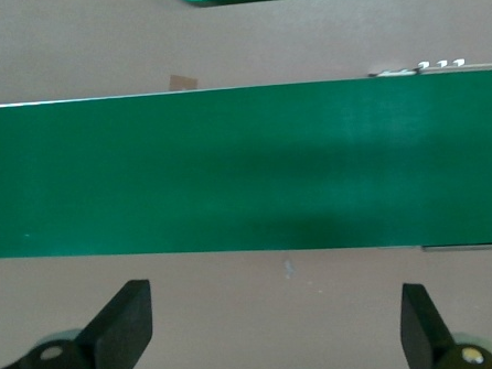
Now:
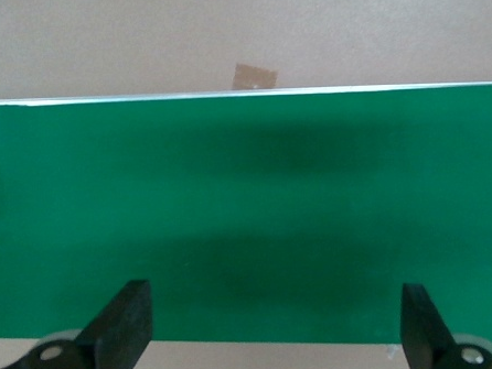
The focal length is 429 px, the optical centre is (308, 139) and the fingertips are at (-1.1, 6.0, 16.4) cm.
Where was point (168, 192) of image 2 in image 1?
[119, 158]
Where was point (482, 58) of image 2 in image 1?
[329, 65]
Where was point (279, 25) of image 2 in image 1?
[197, 48]
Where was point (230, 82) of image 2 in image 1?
[167, 87]
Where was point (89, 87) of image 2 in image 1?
[60, 93]
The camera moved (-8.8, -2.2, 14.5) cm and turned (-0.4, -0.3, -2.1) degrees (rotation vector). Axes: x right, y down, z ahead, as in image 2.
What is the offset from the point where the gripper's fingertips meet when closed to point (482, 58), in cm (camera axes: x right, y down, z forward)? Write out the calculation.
Same point in image 1: (329, 65)
Lens distortion: small
Corrected for the turn = (329, 65) rotated by (0.4, 0.3, 2.1) degrees = (334, 63)
Shift in x = 334 - 482 = -148 px
Pixels from centre = 334 - 308 = 26 px
Depth = (focal length × move right - pixels from centre × move ahead) / shift = (429 × (-8.8) - 26 × 14.5) / (-148) = (-3775.2 - 377) / (-148) = -4152.2 / (-148) = 28.1 cm
Right of the camera = (x - centre x) × depth / focal length = (482 - 308) × 28.1 / 429 = 11.4 cm
Down from the camera = (y - centre y) × depth / focal length = (58 - 139) × 28.1 / 429 = -5.3 cm
Offset = (right, down, depth) - fingertips = (11.4, -5.3, 28.1) - (-1.1, 6.0, 16.4) = (12.5, -11.3, 11.7) cm
If I closed now, would that point be between the fingertips? no
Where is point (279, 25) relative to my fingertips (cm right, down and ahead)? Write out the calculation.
Same point in image 1: (197, 48)
Lens distortion: small
Corrected for the turn = (197, 48) rotated by (0.4, 0.3, 2.1) degrees = (203, 41)
Shift in x = 203 - 279 = -76 px
Pixels from centre = 203 - 308 = -105 px
Depth = (focal length × move right - pixels from centre × move ahead) / shift = (429 × (-8.8) - (-105) × 14.5) / (-76) = (-3775.2 - (-1522.5)) / (-76) = -2252.7 / (-76) = 29.6 cm
Right of the camera = (x - centre x) × depth / focal length = (279 - 308) × 29.6 / 429 = -2.0 cm
Down from the camera = (y - centre y) × depth / focal length = (25 - 139) × 29.6 / 429 = -7.9 cm
Offset = (right, down, depth) - fingertips = (-2.0, -7.9, 29.6) - (-1.1, 6.0, 16.4) = (-0.9, -13.9, 13.2) cm
If I closed now, would that point be between the fingertips? no
